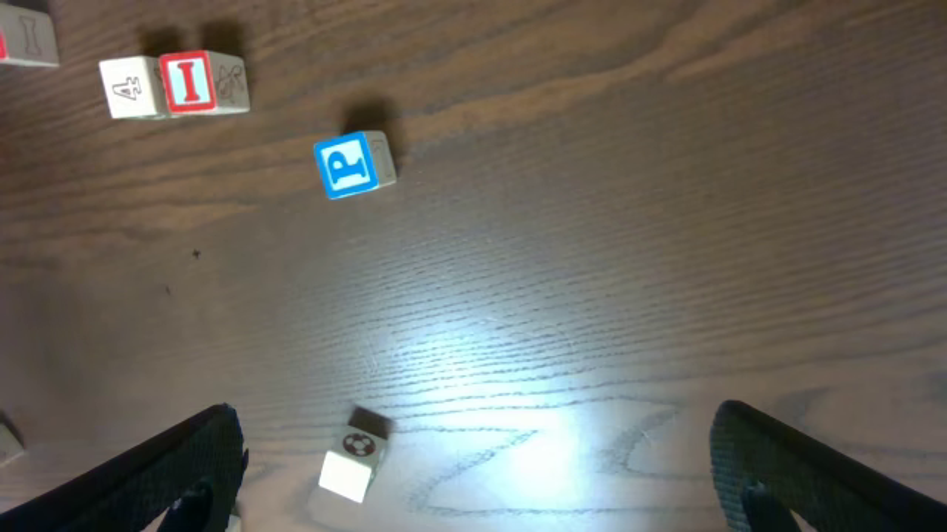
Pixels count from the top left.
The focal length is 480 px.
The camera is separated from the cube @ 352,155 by 9.6 inches.
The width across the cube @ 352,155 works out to 1.5 inches.
